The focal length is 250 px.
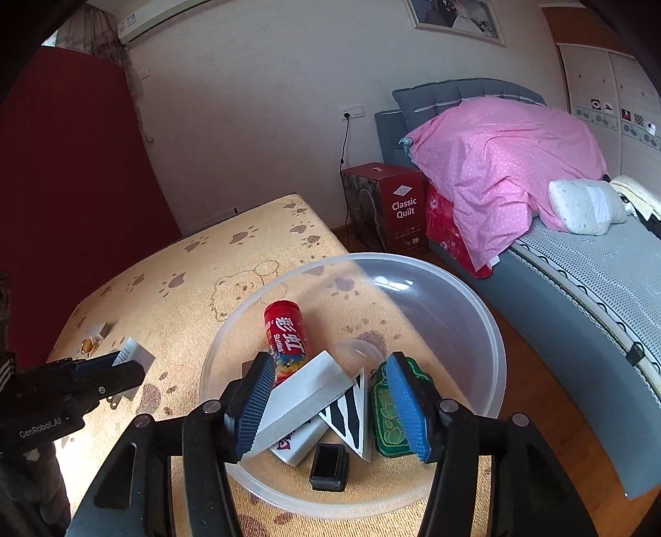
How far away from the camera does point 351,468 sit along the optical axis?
131 mm

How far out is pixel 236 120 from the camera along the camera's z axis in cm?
127.5

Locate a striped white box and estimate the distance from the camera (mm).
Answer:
(351, 413), 135 mm

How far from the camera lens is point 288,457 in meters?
0.131

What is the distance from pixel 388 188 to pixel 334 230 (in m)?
0.669

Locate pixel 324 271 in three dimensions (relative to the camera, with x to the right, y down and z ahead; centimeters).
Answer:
(-0.8, -2.1, 26.2)

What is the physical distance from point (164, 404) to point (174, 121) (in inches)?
69.87

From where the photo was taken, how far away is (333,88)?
1283 mm

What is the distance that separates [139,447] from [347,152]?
5.929ft

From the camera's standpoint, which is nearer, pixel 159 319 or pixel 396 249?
pixel 159 319

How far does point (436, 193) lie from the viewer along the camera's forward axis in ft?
4.017

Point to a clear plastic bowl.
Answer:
(475,314)

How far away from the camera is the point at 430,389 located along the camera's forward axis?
8.2 centimetres

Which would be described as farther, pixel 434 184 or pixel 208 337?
pixel 434 184

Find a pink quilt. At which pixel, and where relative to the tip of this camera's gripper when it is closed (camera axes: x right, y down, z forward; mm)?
(504, 165), offset (650, -511, 582)

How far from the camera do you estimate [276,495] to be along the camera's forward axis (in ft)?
0.329

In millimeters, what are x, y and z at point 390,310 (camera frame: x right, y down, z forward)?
(54, 17, 233)

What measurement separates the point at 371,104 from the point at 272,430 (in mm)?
1880

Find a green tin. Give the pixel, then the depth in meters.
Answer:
[386,417], 0.135 meters

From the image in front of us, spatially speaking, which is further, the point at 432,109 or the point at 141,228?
the point at 432,109

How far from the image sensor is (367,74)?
1.250m

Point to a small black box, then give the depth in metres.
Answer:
[329,467], 0.118 metres
